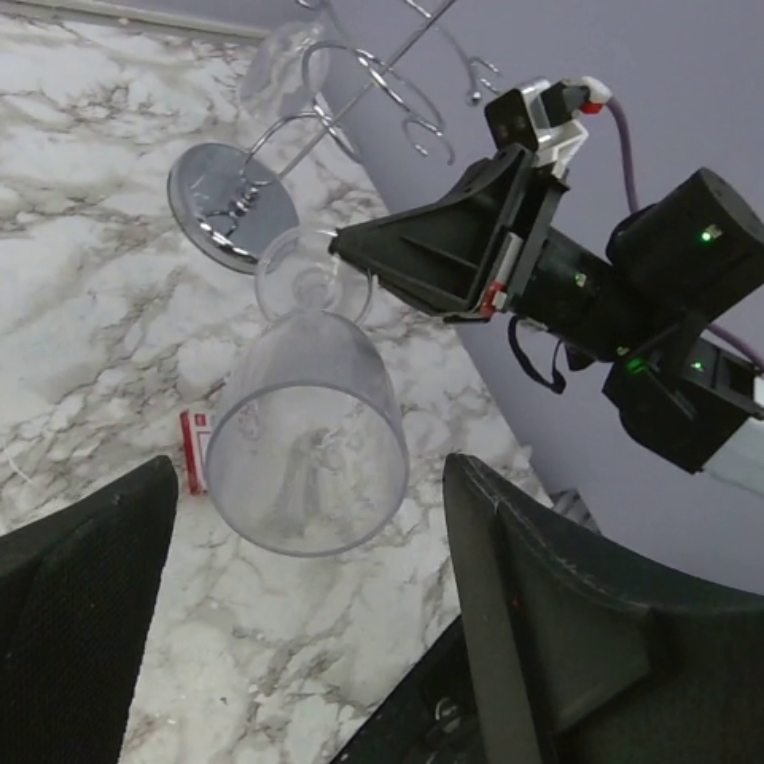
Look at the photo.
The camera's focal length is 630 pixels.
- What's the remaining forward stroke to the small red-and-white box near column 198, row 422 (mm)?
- 225 mm
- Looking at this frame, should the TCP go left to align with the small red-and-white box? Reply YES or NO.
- YES
